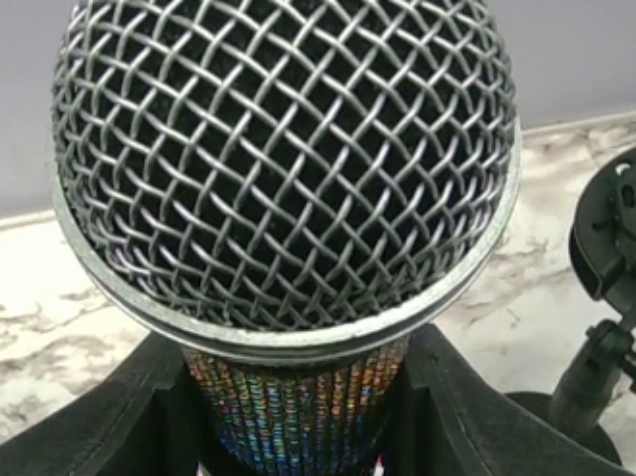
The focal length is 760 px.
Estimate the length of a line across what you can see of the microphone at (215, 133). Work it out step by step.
True span ≈ 4.9 cm
Endpoints: (58, 50), (477, 272)
Apparent span = √((477 - 58)² + (272 - 50)²) = 474 px
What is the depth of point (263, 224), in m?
0.07
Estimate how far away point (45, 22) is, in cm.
46.7
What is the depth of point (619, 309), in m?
0.33
